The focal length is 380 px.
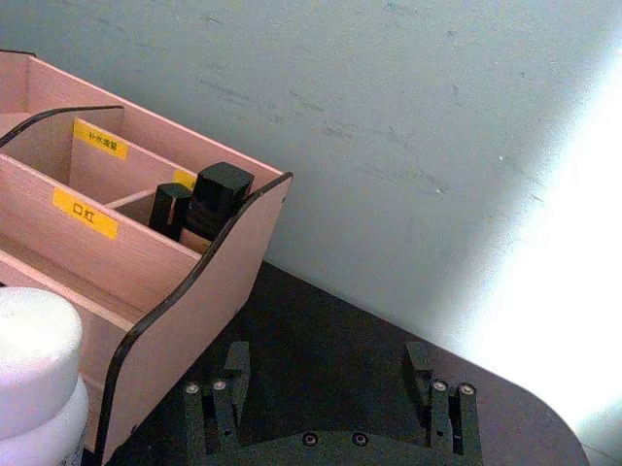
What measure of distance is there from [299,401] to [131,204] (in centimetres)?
19.2

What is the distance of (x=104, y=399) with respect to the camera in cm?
18.2

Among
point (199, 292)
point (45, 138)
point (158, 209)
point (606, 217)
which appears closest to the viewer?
point (199, 292)

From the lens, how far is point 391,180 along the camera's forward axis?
391 mm

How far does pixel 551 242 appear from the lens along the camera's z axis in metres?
0.37

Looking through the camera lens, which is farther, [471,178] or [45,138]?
[471,178]

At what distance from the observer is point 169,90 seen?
1.388 feet

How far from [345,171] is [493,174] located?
14.3 centimetres

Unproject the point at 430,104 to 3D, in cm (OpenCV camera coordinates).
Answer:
(11.4, -12.1, 35.7)

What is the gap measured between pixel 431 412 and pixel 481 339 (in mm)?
339

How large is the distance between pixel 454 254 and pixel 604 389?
21.9 centimetres

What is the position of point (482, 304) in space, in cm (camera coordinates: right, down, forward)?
(18.8, 7.7, 41.0)

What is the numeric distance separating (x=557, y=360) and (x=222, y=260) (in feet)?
1.26

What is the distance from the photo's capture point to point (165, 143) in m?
0.34

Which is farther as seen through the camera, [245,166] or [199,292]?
[245,166]

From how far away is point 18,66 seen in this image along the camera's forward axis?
0.34 metres

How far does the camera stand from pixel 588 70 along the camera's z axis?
12.44 inches

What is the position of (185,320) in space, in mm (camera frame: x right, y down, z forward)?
(-74, 52, 228)

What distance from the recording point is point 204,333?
0.28 m

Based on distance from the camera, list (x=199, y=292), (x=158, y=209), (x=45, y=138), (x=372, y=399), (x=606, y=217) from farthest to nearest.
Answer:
(x=606, y=217)
(x=372, y=399)
(x=45, y=138)
(x=158, y=209)
(x=199, y=292)

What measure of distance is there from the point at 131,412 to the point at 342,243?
0.893 feet

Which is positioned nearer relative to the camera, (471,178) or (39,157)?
(39,157)

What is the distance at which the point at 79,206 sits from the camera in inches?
9.45
